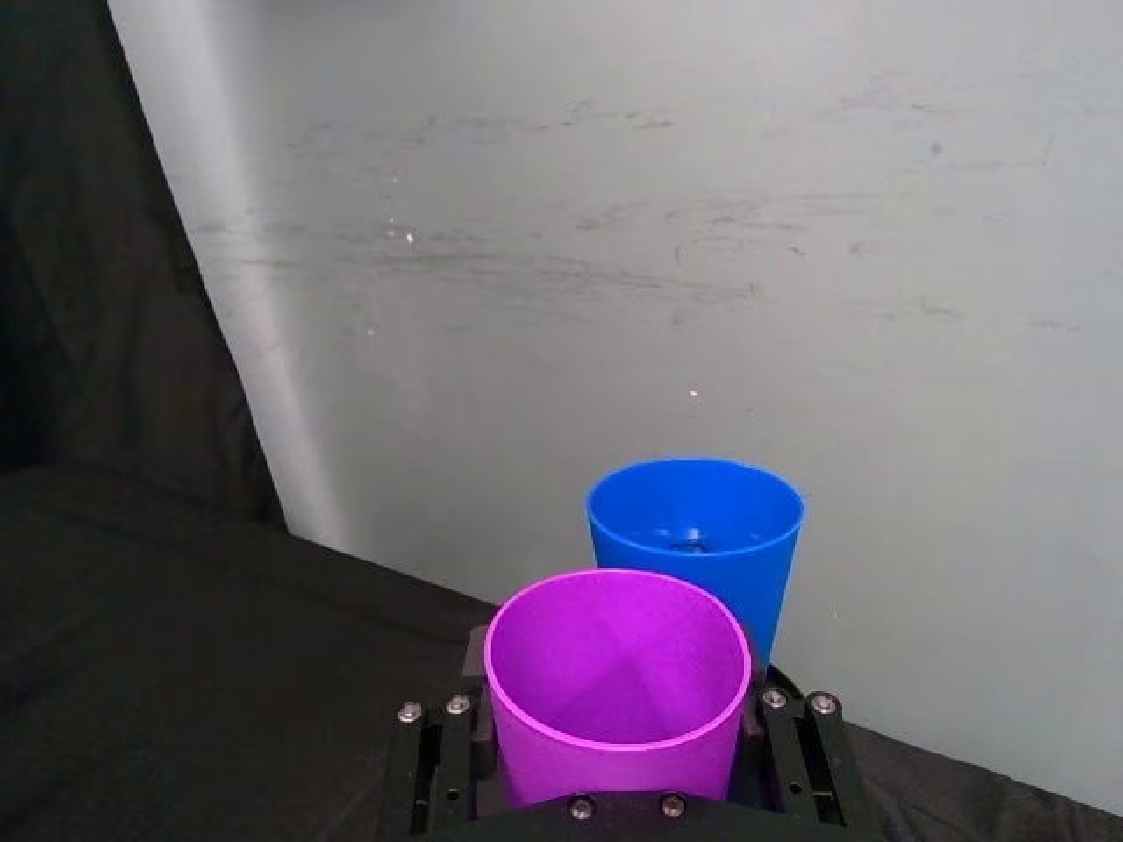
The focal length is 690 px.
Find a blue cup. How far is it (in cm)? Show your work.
Position in the image: (702, 528)
Edge pixels: (612, 474), (787, 582)
Apparent size = √((787 - 612)² + (582 - 474)²) = 206 px
Physical size ≈ 6.2 cm
Depth = focal length × physical size / apparent size = 690 × 6.2 / 206 = 20.8 cm
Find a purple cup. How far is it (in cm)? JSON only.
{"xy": [615, 693], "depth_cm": 15.9}
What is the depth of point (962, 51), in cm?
44.7
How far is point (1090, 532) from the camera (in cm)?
51.9
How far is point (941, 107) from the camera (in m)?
0.46
